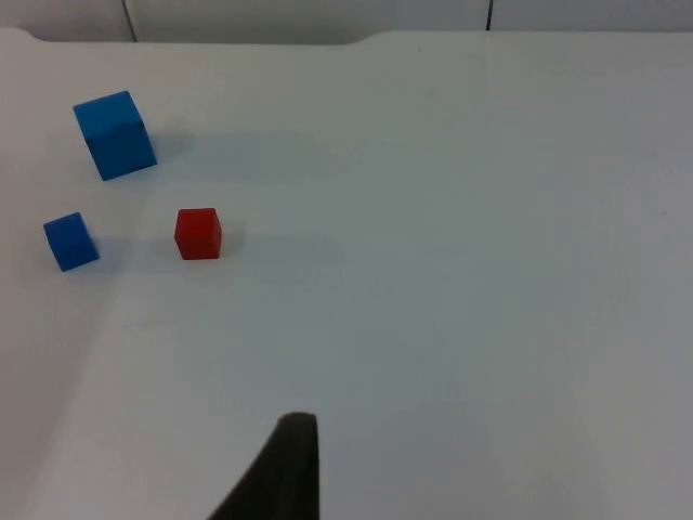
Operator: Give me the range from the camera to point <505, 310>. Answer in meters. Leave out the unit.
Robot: 0.479
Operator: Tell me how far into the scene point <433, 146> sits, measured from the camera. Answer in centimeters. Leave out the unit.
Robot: 60.3
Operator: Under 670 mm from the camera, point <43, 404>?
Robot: Yes
